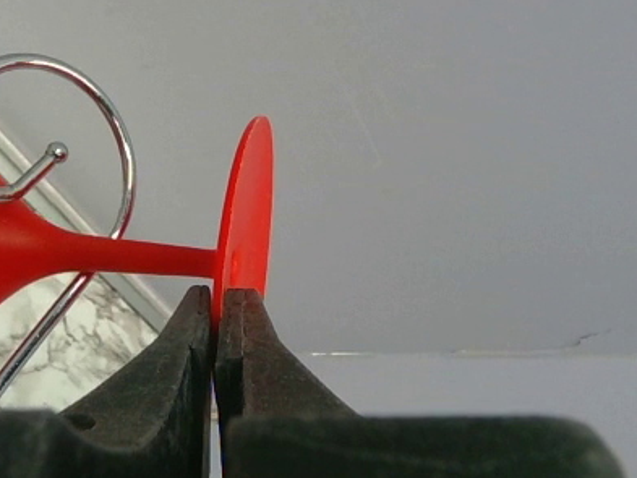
farther object (the spot at x=282, y=52 | the spot at x=399, y=206):
spot at x=399, y=206
the spot at x=616, y=217 camera distance (inches):
18.3
the spot at x=474, y=219 range from camera (inches):
19.5
measured depth of the spot at x=59, y=224 (inches):
22.3
farther one between the spot at x=305, y=94 and the spot at x=514, y=350:
spot at x=514, y=350
the spot at x=616, y=217 distance from the spot at x=59, y=224 (inches):
18.0
